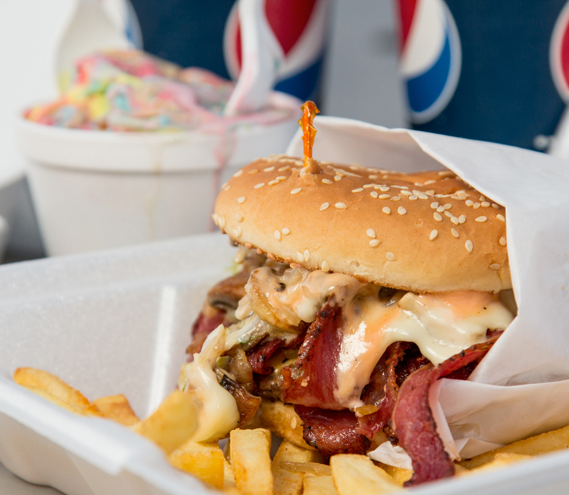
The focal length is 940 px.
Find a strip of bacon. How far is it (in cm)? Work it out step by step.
Pixel: (423, 419)
Edges: (408, 485), (449, 358)
Span in the image = sqrt((449 - 408)^2 + (485 - 358)^2) = 133 px
Real span: about 4.2 cm
Depth = focal length * real span / span in the image = 940 * 4.2 / 133 = 29.7 cm
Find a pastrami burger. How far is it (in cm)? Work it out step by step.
Pixel: (350, 305)
Edges: (195, 437), (500, 205)
Span in the image = sqrt((500 - 195)^2 + (437 - 205)^2) = 383 px
Real span: about 13.1 cm
Depth = focal length * real span / span in the image = 940 * 13.1 / 383 = 32.2 cm
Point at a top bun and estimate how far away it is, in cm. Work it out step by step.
Pixel: (368, 223)
Edges: (218, 196), (507, 251)
Span in the image = sqrt((507 - 218)^2 + (251 - 196)^2) = 294 px
Real span: about 10.0 cm
Depth = focal length * real span / span in the image = 940 * 10.0 / 294 = 32.0 cm
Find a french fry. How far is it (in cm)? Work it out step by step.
Pixel: (54, 390)
Edges: (16, 370), (101, 415)
Span in the image = sqrt((101 - 16)^2 + (415 - 370)^2) = 96 px
Real span: about 3.4 cm
Depth = focal length * real span / span in the image = 940 * 3.4 / 96 = 33.3 cm
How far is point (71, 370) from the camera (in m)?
0.39
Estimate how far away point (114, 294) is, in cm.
41.7
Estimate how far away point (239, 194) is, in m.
0.35
